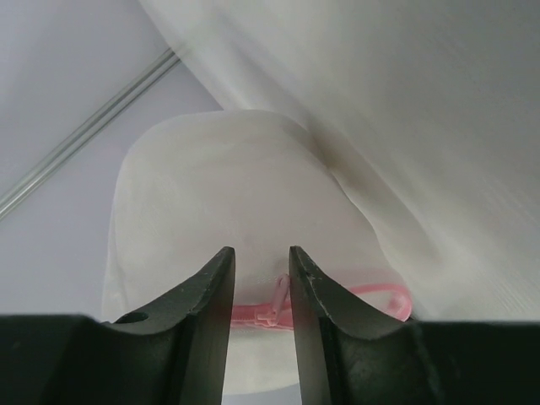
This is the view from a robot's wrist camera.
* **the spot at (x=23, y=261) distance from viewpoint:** 32.9 inches
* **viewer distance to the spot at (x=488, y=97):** 2.7 inches
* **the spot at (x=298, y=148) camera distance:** 7.5 inches
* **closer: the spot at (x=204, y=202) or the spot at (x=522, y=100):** the spot at (x=522, y=100)
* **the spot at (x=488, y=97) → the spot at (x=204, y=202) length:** 5.4 inches
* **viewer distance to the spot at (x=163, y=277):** 6.7 inches
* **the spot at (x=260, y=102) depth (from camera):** 12.3 inches
